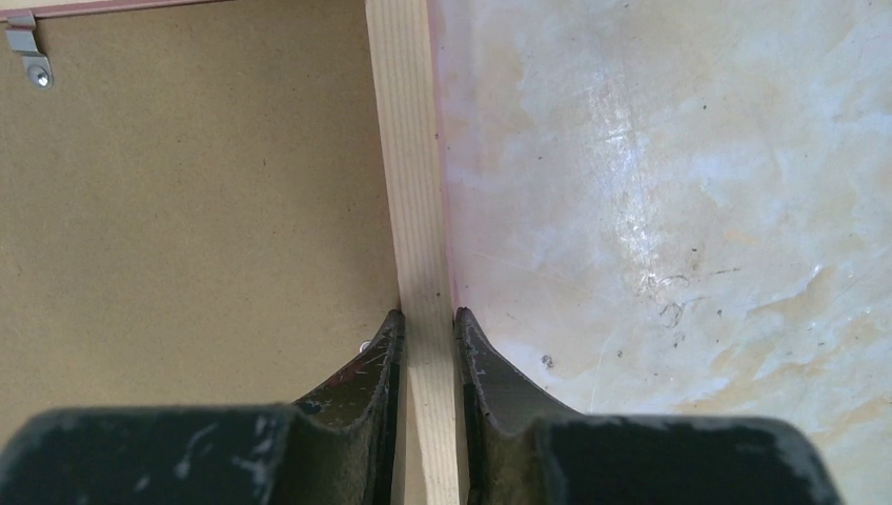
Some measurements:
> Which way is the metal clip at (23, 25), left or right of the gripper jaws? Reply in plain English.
Relative to my fingers, the metal clip at (23, 25) is on my left.
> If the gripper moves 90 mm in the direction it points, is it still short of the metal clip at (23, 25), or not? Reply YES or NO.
NO
